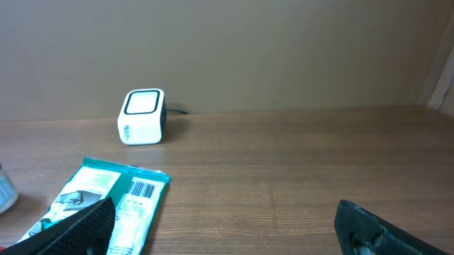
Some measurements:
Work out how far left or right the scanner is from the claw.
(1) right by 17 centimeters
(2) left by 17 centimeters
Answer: 2
